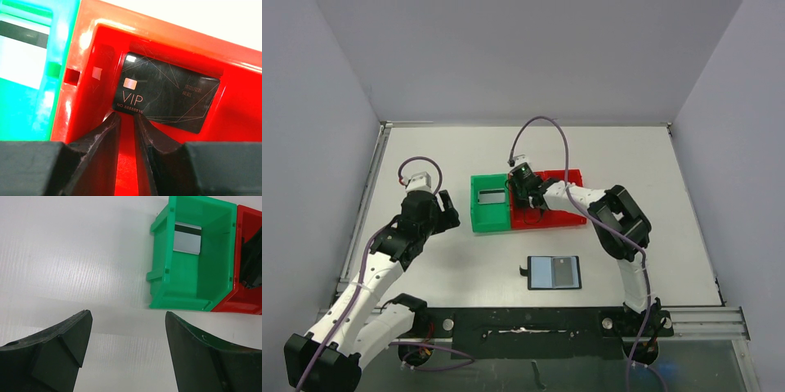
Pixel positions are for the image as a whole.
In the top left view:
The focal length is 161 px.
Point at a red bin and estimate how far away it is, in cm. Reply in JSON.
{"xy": [237, 102], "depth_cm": 13.2}
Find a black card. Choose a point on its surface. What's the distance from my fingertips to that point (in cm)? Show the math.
Where the fingertips would meet: at (127, 117), depth ≈ 14.9 cm
Black card: at (166, 98), depth ≈ 14.5 cm
Forward = object depth - fingertip depth = 14.5 - 14.9 = -0.4 cm
Right of the fingertips ≈ 3.5 cm
Down from the fingertips ≈ -1.7 cm
Distance = √(forward² + right² + down²) = √((-0.4)² + 3.5² + (-1.7)²) = 3.9 cm
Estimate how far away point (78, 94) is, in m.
0.086
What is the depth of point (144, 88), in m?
0.144
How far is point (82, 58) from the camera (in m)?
0.083
